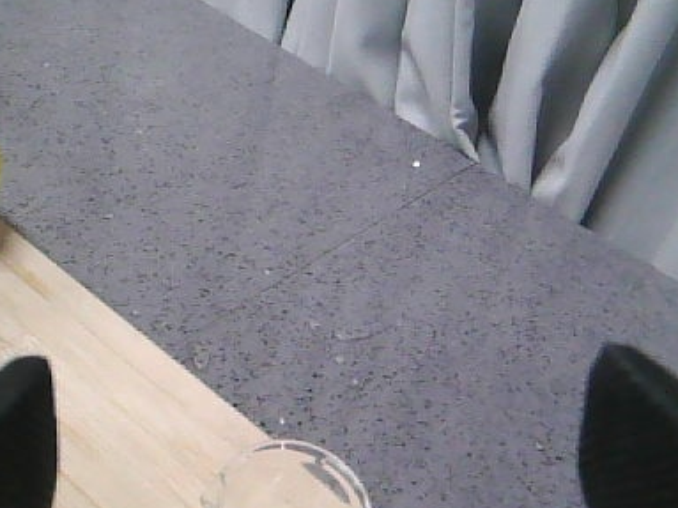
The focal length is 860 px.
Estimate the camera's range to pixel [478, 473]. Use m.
Approximately 0.407 meters.
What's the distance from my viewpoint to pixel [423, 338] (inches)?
Pixel [423, 338] sits about 18.5 inches away.
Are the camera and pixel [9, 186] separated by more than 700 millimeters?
No
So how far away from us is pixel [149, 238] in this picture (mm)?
Maybe 475 millimeters.
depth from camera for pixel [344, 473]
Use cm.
Maybe 28.5 centimeters.
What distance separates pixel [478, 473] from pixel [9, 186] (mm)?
289 millimeters or so.
